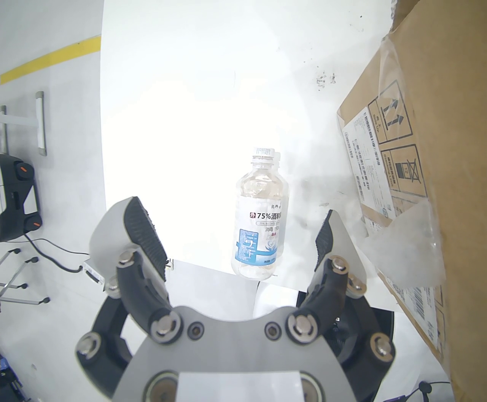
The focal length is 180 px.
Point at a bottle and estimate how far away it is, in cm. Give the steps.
Position in the image: (259, 190)
Endpoints: (253, 279), (263, 148)
Size in pixels = √((263 − 253)² + (279 − 148)²) = 131 px
Actual size ≈ 17.6 cm
Distance = focal length × actual size ÷ size in pixels = 180 × 17.6 ÷ 131 = 24.2 cm
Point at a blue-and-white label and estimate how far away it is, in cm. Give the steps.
Position in the image: (257, 215)
Endpoints: (253, 265), (260, 198)
Size in pixels = √((260 − 253)² + (265 − 198)²) = 67 px
Actual size ≈ 8.8 cm
Distance = focal length × actual size ÷ size in pixels = 180 × 8.8 ÷ 67 = 23.6 cm
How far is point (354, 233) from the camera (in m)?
0.256
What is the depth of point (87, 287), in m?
1.415
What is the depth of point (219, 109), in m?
0.283
